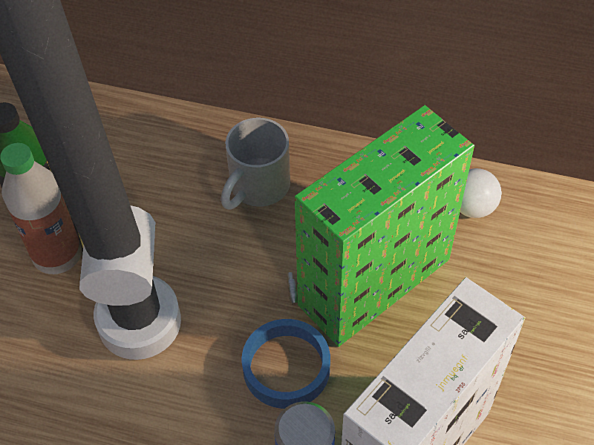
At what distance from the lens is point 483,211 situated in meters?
1.084

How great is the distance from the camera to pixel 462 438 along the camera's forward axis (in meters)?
0.927

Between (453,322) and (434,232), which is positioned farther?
(434,232)

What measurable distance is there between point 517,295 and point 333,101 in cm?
115.3

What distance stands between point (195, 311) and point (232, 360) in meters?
0.072

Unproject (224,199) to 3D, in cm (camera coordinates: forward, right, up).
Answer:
(107.6, -8.1, 2.5)

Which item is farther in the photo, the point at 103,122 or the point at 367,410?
the point at 103,122

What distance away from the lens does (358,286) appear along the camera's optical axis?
951 millimetres

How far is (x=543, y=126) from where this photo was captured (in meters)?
2.095

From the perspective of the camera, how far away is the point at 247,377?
3.225ft

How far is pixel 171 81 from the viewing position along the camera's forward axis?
218.6 cm

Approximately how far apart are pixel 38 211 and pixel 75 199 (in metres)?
0.192

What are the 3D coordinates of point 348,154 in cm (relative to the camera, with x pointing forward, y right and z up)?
(117.2, 6.3, 8.3)

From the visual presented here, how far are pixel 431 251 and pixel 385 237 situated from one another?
0.412ft

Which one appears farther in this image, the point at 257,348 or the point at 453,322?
the point at 257,348

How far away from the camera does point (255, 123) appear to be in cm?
111.1

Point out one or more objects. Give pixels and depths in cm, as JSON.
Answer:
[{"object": "mug", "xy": [257, 150], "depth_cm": 115.4}]

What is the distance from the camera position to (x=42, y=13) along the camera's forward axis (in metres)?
0.644
